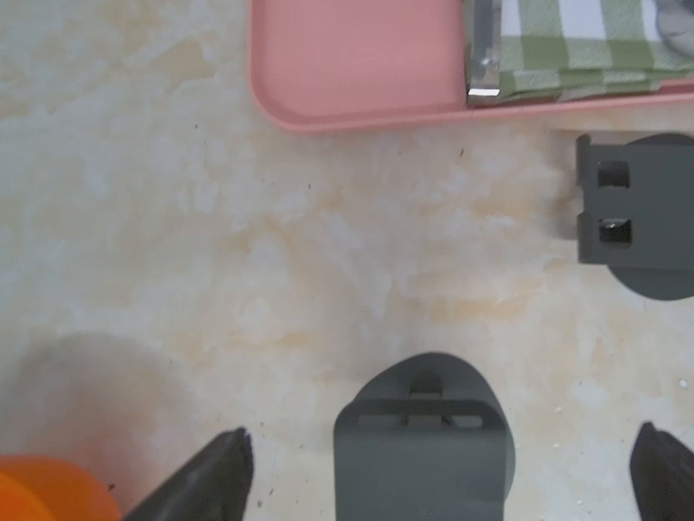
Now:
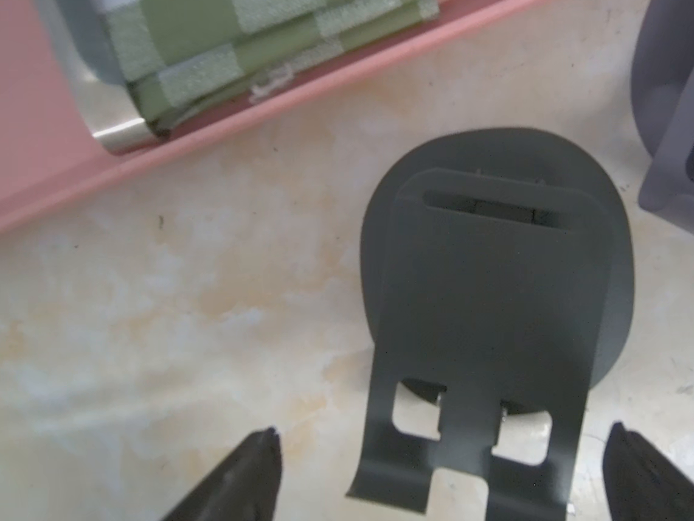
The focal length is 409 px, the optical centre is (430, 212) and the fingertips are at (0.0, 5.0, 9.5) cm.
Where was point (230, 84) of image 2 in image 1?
[549, 89]
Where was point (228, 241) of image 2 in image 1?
[502, 174]
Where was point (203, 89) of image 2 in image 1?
[536, 87]
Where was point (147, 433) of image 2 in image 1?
[412, 279]
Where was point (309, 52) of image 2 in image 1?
[592, 87]
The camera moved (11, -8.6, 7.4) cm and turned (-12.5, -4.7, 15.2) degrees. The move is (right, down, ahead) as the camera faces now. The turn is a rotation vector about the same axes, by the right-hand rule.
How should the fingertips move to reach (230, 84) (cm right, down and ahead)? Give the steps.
Same point in image 1: (549, 89)
Lens distortion: small
With the camera's turn undone = (549, 89) rotated by (12.5, 4.7, -15.2) degrees = (546, -58)
Parallax in x = 546 - 230 = 316 px
Pixels from centre = 546 - 430 = 116 px
Depth = (focal length * move right - pixels from centre * move ahead) / parallax = (409 * 11 - 116 * 7.4) / 316 = (4499 - 858.4) / 316 = 3640.6 / 316 = 11.5 cm
Right of the camera: about -5.6 cm
Down from the camera: about -3.4 cm
Offset = (right, down, depth) - fingertips = (-5.6, -3.4, 11.5) - (0.0, 5.0, 9.5) = (-5.6, -8.4, 2.0) cm
Would closing now pinch that exact spot? no
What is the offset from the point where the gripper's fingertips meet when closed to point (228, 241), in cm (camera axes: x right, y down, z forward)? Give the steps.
Same point in image 1: (502, 174)
Lens distortion: small
With the camera's turn undone = (502, 174) rotated by (12.5, 4.7, -15.2) degrees = (516, 56)
Parallax in x = 516 - 228 = 288 px
Pixels from centre = 516 - 430 = 86 px
Depth = (focal length * move right - pixels from centre * move ahead) / parallax = (409 * 11 - 86 * 7.4) / 288 = (4499 - 636.4) / 288 = 3862.6 / 288 = 13.4 cm
Right of the camera = (x - centre x) * depth / focal length = (228 - 430) * 13.4 / 409 = -6.6 cm
Down from the camera = (y - centre y) * depth / focal length = (241 - 212) * 13.4 / 409 = 1.0 cm
Offset = (right, down, depth) - fingertips = (-6.6, 1.0, 13.4) - (0.0, 5.0, 9.5) = (-6.6, -4.0, 3.9) cm
Would closing now pinch that exact spot? no
